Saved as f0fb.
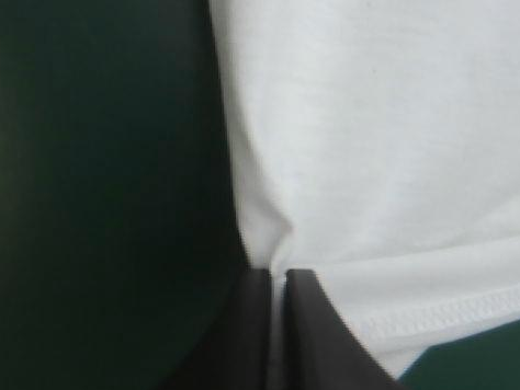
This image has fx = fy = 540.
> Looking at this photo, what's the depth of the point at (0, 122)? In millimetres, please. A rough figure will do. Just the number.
155
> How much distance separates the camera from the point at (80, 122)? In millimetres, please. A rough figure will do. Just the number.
158
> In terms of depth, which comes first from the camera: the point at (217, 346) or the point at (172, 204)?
point at (217, 346)
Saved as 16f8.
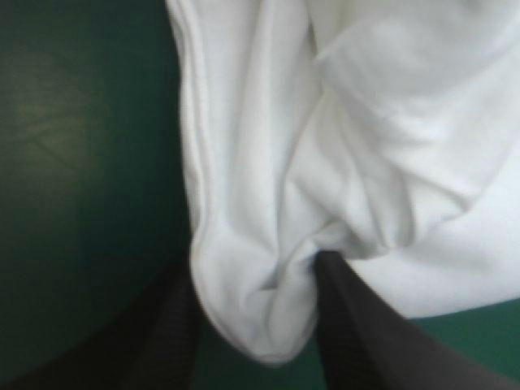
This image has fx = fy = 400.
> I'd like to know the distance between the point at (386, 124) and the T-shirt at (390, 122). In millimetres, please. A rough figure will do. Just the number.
1
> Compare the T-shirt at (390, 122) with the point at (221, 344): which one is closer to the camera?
T-shirt at (390, 122)
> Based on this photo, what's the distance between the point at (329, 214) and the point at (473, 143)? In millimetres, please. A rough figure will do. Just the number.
40
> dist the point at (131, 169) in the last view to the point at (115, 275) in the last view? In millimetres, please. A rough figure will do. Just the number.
32
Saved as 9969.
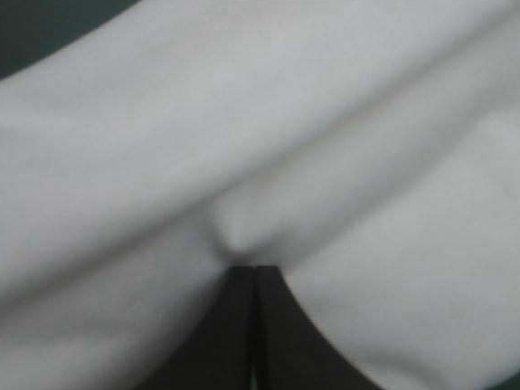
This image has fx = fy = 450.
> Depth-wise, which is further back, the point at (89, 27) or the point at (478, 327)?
point at (478, 327)
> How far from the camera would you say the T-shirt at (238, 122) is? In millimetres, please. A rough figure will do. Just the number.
113
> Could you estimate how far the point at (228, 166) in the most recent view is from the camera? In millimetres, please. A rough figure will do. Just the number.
113
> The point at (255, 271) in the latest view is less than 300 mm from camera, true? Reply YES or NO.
YES.
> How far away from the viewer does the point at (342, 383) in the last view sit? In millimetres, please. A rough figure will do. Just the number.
68
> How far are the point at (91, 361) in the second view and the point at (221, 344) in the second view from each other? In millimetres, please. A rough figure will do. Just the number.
65
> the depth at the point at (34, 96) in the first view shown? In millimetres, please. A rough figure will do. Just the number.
155
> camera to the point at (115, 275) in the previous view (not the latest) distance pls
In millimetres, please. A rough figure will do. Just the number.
114
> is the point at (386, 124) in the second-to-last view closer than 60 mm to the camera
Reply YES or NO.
NO.
